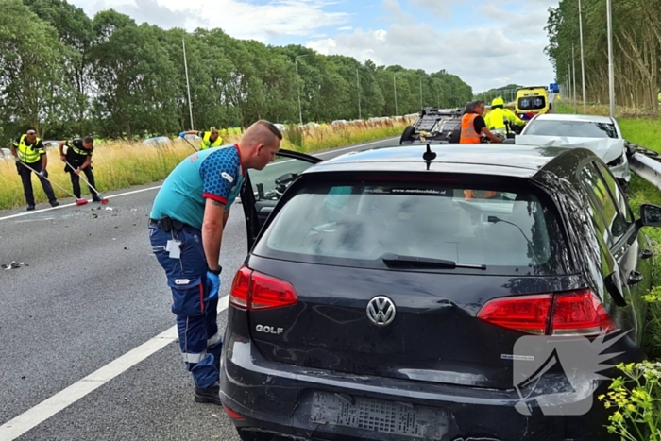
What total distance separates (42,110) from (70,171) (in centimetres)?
2762

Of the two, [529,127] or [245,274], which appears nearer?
[245,274]

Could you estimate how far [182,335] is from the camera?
12.7 feet

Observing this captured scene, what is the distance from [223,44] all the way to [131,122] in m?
17.8

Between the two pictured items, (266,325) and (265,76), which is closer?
(266,325)

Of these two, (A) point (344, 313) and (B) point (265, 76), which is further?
(B) point (265, 76)

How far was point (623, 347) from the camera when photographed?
2566 mm

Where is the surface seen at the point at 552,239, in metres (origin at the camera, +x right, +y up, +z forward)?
(0.85, -0.07, 2.52)

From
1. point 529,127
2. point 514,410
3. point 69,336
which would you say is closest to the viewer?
point 514,410

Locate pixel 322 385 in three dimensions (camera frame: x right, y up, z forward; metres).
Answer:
(-0.03, -0.66, 2.63)

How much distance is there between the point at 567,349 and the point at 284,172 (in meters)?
3.35

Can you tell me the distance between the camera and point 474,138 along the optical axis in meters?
10.6

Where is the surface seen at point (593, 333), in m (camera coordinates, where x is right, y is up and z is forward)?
(0.96, -0.41, 2.42)

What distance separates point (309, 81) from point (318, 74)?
2.40 metres

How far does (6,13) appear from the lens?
116 ft

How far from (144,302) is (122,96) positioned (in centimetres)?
4506

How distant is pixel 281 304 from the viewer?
275cm

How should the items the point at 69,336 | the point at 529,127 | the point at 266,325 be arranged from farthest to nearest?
the point at 529,127
the point at 69,336
the point at 266,325

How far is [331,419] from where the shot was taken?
2596mm

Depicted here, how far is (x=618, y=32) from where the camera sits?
51.2 meters

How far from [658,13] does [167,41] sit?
115 feet

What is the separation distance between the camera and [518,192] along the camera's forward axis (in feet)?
8.71

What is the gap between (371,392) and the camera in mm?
2533
